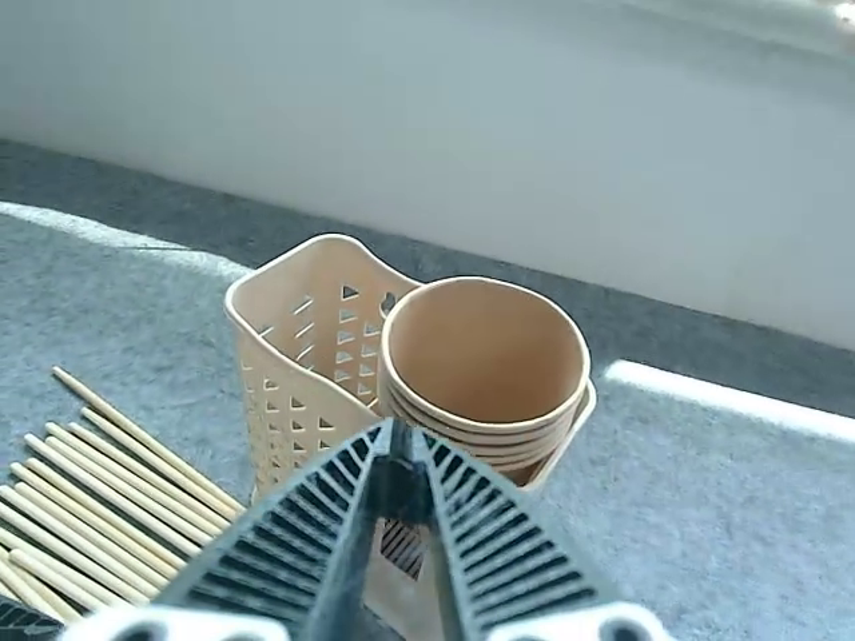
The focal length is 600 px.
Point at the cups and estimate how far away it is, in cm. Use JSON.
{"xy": [484, 358], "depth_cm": 25.4}
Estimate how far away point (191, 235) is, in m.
0.514
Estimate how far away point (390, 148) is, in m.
0.517
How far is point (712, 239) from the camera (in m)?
0.513
